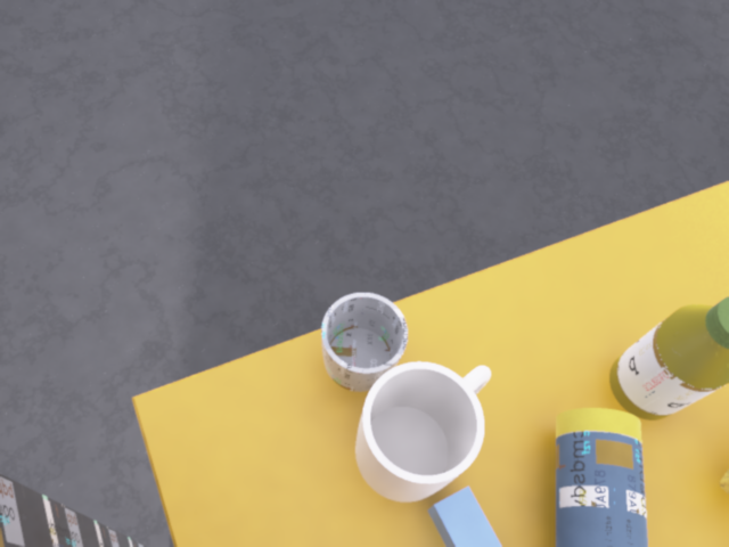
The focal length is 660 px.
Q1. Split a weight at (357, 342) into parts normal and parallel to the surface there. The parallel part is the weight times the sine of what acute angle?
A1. Around 0°.

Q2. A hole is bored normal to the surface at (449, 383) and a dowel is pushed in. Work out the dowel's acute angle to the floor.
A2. Around 2°.

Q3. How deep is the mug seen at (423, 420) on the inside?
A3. Around 7 cm.

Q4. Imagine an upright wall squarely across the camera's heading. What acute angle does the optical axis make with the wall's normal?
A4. Around 62°.

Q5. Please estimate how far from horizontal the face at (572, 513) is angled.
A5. Around 60°.

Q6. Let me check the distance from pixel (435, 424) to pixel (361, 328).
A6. Around 9 cm.

